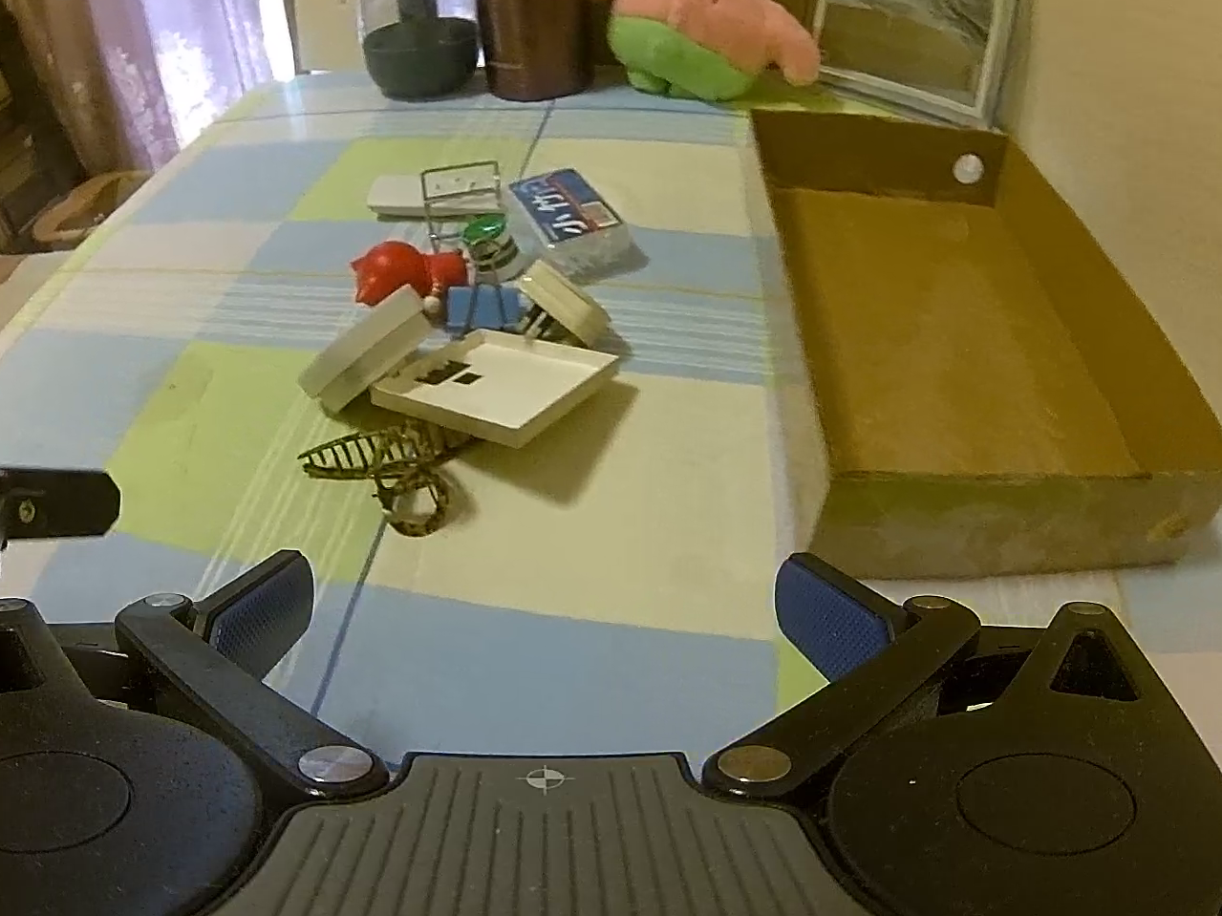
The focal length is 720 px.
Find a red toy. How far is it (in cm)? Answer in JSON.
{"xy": [394, 266], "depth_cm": 39.9}
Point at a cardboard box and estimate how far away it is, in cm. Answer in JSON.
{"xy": [988, 409], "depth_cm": 32.6}
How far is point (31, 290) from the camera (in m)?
0.99
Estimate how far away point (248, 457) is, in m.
0.34
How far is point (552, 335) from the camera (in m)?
0.39
